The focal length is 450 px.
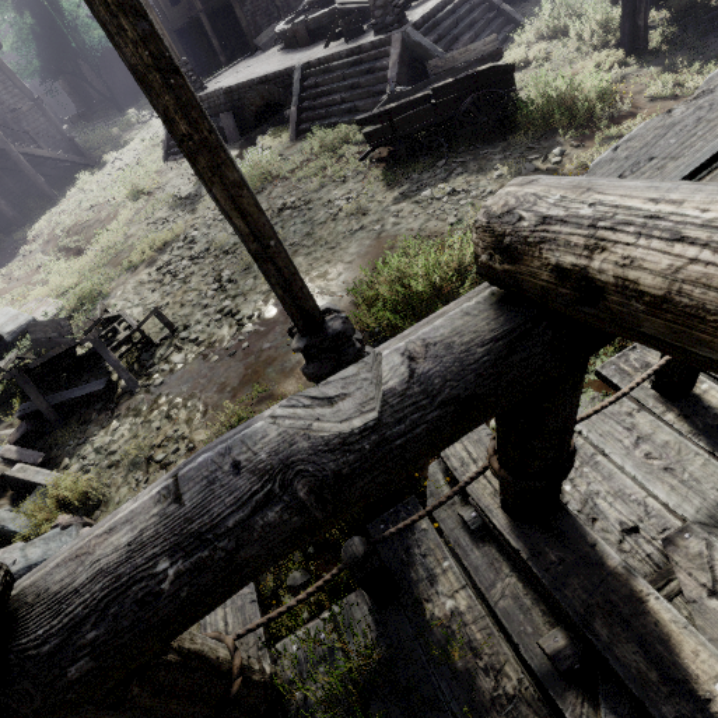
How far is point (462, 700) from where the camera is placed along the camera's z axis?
296 centimetres

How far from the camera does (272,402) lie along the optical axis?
228 inches

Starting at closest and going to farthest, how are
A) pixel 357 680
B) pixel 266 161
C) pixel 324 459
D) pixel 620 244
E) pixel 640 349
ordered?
pixel 620 244 < pixel 324 459 < pixel 357 680 < pixel 640 349 < pixel 266 161

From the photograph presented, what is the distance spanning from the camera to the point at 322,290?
7.11 meters

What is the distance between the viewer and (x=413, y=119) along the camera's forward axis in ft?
28.5

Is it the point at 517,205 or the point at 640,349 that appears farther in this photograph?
the point at 640,349

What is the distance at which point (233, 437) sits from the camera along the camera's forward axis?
1689mm

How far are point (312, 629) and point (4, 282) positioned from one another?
18.2 m

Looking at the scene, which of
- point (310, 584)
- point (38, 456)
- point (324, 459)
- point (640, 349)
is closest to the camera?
point (324, 459)

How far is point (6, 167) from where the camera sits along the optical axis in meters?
21.5

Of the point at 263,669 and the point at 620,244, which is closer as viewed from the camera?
the point at 620,244

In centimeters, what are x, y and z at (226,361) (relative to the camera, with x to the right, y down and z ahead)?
(-201, 2, 678)

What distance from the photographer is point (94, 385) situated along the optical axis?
7.28 meters

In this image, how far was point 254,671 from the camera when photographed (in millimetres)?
2982

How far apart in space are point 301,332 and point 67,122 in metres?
49.3

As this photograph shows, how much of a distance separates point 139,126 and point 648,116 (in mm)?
28673

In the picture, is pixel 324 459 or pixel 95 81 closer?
pixel 324 459

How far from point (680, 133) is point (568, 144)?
22.9ft

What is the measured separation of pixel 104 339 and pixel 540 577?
27.5 feet

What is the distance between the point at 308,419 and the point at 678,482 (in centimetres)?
292

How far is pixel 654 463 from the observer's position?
3.33 meters

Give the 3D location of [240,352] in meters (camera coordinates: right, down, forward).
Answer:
(-1.81, -0.13, 6.81)

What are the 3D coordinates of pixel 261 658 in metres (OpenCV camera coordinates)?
(-0.73, 2.22, 3.50)
